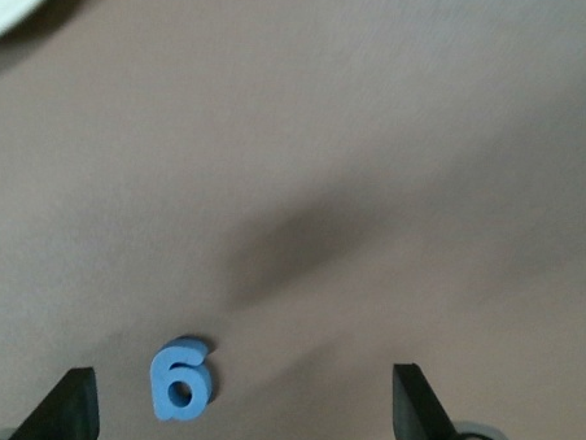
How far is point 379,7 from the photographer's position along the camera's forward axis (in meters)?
0.186

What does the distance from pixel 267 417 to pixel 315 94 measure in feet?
0.450

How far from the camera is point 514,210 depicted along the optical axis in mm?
198

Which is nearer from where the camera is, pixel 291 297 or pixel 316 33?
pixel 316 33

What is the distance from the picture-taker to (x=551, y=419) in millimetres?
214

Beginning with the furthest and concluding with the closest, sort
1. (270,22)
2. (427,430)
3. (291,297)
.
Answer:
1. (291,297)
2. (270,22)
3. (427,430)

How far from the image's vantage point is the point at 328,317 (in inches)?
8.26

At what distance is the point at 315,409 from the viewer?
0.715 feet

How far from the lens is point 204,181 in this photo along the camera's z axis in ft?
0.659

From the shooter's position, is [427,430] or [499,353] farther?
[499,353]

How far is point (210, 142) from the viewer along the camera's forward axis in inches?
7.79

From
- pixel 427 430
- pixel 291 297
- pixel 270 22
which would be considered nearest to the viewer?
pixel 427 430

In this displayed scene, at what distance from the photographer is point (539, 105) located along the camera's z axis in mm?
190

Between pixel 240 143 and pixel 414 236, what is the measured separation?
3.09 inches

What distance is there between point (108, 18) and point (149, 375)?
0.489 ft

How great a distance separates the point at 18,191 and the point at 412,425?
17.4 cm

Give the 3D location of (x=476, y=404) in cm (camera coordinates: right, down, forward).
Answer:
(7.6, 7.6, 21.4)

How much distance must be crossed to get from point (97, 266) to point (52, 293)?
0.024m

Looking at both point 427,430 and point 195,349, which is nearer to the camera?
point 427,430

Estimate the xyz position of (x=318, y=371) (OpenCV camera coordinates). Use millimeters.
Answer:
(10, 63, 215)

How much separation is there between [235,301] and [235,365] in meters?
0.028

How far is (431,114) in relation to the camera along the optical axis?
0.193 meters

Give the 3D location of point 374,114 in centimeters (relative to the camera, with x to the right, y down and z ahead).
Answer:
(3.1, -4.1, 19.3)
